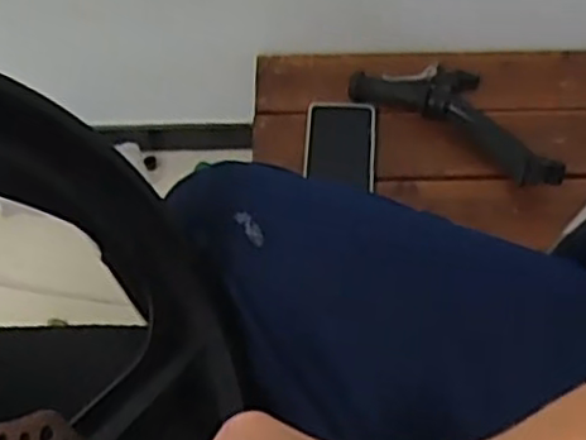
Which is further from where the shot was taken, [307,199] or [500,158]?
[500,158]

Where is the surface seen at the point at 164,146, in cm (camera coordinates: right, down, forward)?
(-17.8, -10.3, 115.7)

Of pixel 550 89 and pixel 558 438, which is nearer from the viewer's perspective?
pixel 558 438

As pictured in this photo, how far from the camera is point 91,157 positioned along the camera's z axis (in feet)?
1.235

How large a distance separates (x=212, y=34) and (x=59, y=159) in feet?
2.285

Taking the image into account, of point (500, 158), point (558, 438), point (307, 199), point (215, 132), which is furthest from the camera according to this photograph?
point (215, 132)

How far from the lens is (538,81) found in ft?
3.256

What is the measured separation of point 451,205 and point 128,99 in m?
0.453

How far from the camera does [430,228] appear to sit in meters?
0.480

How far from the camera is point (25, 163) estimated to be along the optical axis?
0.361m

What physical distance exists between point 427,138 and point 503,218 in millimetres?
135

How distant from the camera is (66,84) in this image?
105.8 cm

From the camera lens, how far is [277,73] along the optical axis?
3.283 ft

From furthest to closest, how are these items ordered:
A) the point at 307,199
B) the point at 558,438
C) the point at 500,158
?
the point at 500,158 > the point at 307,199 > the point at 558,438

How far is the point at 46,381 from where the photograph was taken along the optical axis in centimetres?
54.2

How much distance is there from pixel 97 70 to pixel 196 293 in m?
0.678

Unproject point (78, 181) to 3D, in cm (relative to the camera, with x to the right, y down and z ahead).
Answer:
(-9.6, -1.7, 37.6)

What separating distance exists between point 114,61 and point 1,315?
342 mm

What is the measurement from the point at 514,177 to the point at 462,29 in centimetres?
31.7

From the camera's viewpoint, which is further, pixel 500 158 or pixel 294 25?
pixel 294 25

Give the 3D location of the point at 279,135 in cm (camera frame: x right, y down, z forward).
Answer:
(-1.6, -9.9, 97.5)

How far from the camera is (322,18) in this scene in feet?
3.453

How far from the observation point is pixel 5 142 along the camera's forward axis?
13.76 inches
